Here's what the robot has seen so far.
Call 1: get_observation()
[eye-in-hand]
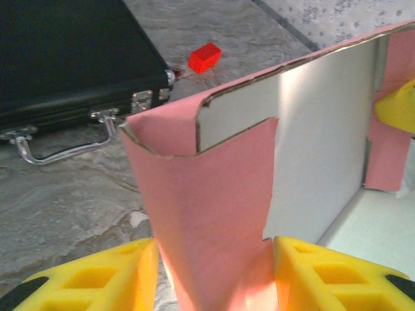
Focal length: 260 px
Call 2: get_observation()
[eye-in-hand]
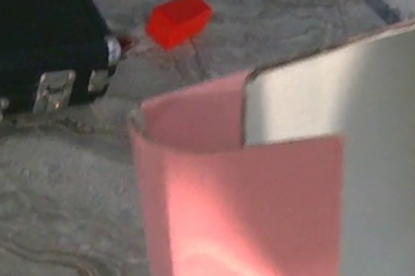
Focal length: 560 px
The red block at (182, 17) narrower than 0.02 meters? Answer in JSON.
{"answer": false}
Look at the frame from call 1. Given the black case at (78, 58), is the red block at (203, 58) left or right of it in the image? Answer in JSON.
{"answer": "right"}
